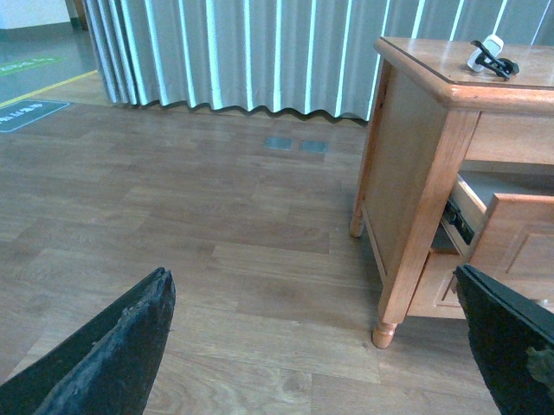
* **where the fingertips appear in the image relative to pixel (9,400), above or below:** Above.
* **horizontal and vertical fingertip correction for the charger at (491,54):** Right by 24.5 centimeters; up by 2.7 centimeters.
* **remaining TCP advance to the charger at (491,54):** 36.7 centimeters.
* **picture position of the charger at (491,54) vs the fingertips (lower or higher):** Higher.
